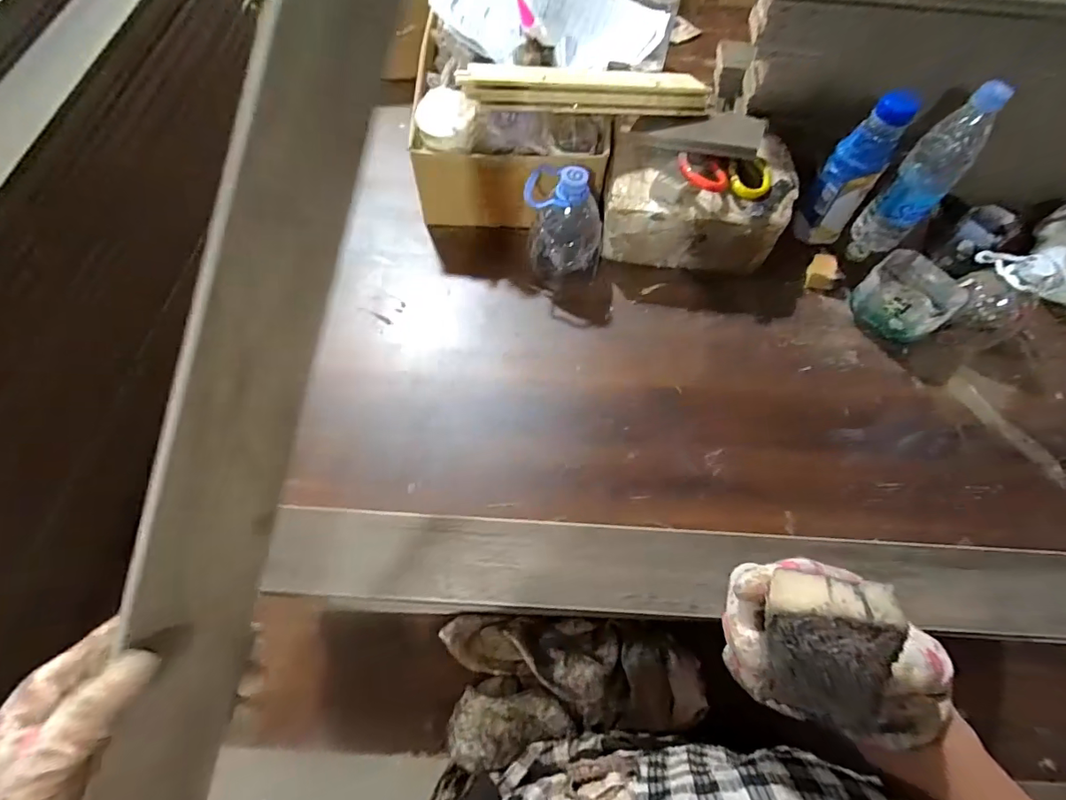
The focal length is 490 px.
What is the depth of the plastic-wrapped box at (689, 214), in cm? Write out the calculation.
Endpoints: (604, 195), (798, 195)
Actual span ≈ 26.0 cm
Span in pixels = 798 − 604 = 194 px
Distance = focal length × actual span / span in pixels = 490 × 26.0 / 194 = 65.7 cm
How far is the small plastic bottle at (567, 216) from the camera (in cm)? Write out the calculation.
Endpoints: (559, 168), (568, 278)
Actual span ≈ 13.9 cm
Span in pixels = √((568 − 559)² + (278 − 168)²) = 110 px
Distance = focal length × actual span / span in pixels = 490 × 13.9 / 110 = 61.9 cm
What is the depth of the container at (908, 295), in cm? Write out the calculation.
Endpoints: (937, 265), (870, 332)
Actual span ≈ 12.3 cm
Span in pixels = √((937 − 870)² + (332 − 265)²) = 95 px
Distance = focal length × actual span / span in pixels = 490 × 12.3 / 95 = 63.4 cm
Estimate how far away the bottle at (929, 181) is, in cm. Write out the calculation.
Endpoints: (1006, 83), (852, 261)
Actual span ≈ 30.0 cm
Span in pixels = √((1006 − 852)² + (261 − 83)²) = 235 px
Distance = focal length × actual span / span in pixels = 490 × 30.0 / 235 = 62.6 cm
